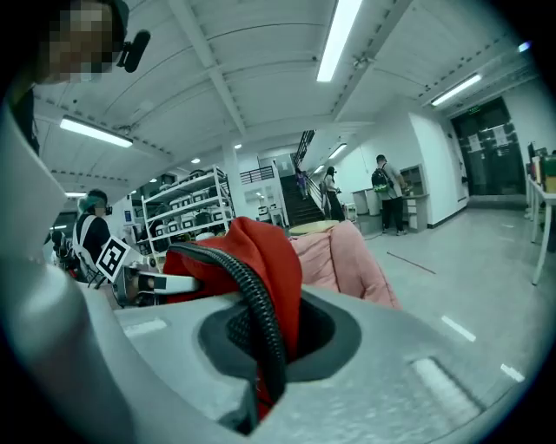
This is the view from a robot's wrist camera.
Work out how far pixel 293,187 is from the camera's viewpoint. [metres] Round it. 5.18 metres.
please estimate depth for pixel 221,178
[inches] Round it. 93 inches.
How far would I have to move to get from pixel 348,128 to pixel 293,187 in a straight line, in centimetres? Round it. 288 centimetres.
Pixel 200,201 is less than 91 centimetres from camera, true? No.
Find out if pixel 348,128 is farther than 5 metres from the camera No.
